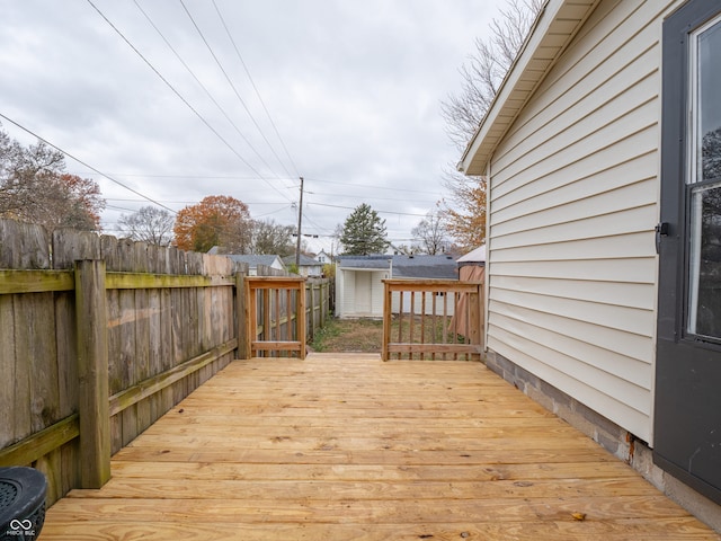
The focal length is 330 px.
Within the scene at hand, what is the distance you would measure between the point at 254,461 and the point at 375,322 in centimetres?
1091

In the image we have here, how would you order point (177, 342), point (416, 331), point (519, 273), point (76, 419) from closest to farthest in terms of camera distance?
point (76, 419) → point (177, 342) → point (519, 273) → point (416, 331)

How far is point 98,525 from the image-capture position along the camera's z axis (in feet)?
4.19

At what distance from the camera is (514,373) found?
306 cm

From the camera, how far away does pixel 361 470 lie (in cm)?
166

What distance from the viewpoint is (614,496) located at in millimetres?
1488

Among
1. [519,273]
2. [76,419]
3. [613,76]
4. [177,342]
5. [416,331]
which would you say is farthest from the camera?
[416,331]

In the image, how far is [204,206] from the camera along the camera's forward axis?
29.8 metres

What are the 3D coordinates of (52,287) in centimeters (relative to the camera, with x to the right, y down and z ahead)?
(-131, 7, 139)

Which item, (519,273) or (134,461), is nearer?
(134,461)

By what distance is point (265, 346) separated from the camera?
151 inches

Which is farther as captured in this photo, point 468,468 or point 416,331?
point 416,331

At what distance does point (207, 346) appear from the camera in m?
3.05

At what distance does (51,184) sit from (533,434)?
52.3 ft

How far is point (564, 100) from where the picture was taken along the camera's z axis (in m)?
2.46

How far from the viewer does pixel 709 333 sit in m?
1.33

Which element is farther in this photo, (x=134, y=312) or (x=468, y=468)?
(x=134, y=312)

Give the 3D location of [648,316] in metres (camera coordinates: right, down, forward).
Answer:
(1.47, 0.23, 1.68)

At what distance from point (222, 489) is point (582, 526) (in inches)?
59.8

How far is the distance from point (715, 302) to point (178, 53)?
9.98 meters

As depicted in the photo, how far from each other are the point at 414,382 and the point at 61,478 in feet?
8.03

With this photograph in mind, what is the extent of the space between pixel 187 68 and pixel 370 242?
2632 cm

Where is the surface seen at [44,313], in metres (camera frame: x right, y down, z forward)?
(-1.33, 0.18, 1.39)
